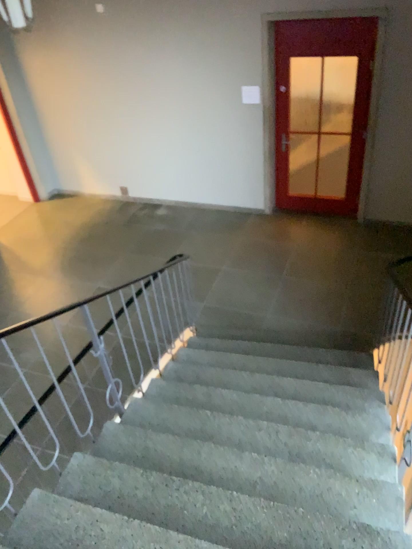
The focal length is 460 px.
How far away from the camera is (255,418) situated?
288 centimetres

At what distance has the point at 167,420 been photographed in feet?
9.26

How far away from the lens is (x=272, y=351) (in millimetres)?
4016

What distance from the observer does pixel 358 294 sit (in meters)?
4.85

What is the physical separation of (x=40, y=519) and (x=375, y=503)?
150 cm

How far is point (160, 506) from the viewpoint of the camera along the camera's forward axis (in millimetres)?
2086

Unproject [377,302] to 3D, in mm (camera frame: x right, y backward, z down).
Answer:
(1686, -4492, 330)

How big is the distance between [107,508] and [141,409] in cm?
83

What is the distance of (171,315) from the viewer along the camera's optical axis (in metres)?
4.16

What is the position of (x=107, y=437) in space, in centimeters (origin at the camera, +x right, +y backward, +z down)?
(-55, -260, 96)

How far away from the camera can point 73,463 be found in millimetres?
2283

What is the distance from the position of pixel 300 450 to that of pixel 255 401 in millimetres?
586

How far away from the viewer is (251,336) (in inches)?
172

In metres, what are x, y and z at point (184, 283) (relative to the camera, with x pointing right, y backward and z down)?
(-0.19, -4.36, 0.14)

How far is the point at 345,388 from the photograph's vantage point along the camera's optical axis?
327 centimetres

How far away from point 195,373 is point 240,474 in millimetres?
1277

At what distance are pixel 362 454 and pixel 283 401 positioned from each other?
0.68 meters
